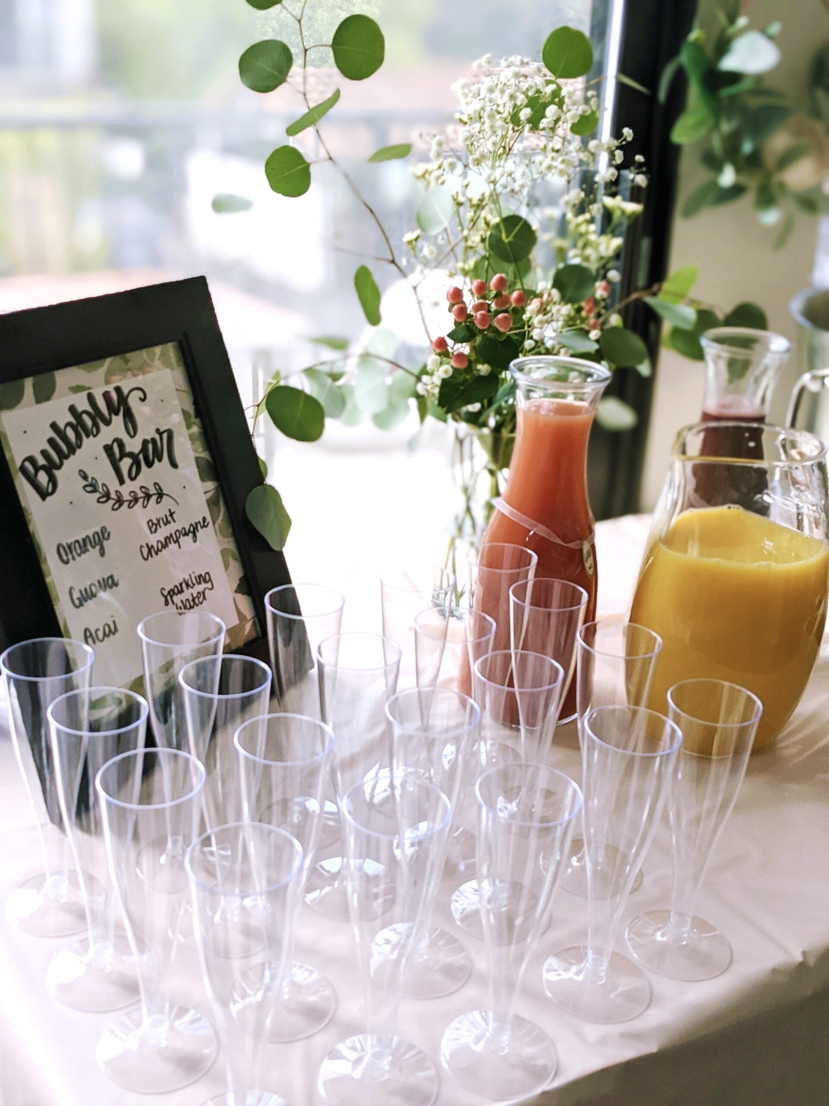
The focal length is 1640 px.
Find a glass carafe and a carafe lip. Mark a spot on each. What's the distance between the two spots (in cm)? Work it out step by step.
Glass carafe: at (552, 479), depth ≈ 101.6 cm
Carafe lip: at (563, 363), depth ≈ 102.5 cm
Gap in the image plane ≈ 7.3 cm
Depth gap = 102.5 − 101.6 = 0.9 cm
Distance = √(gap in the image plane² + depth gap²) = √(7.3² + 0.9²) = 7.4 cm
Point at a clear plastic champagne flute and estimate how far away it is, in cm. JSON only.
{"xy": [152, 915], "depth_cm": 76.9}
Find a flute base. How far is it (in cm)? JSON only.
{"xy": [157, 1051], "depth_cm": 78.3}
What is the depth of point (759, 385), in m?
1.212
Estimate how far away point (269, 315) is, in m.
1.408
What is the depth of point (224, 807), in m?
0.863
